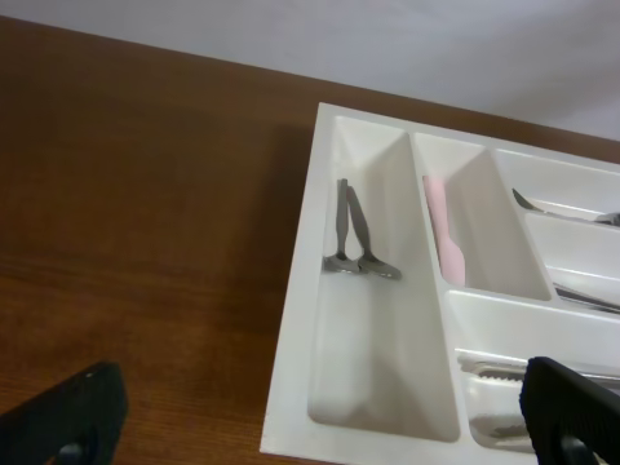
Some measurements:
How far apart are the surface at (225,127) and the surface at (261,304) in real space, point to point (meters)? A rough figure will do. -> 0.24 meters
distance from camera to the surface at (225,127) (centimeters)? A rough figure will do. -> 45 centimeters
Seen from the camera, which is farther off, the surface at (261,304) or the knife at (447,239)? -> the knife at (447,239)
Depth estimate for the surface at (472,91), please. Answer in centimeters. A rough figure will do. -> 58 centimeters
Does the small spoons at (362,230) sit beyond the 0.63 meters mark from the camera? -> no
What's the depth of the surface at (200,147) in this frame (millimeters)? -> 417 millimeters
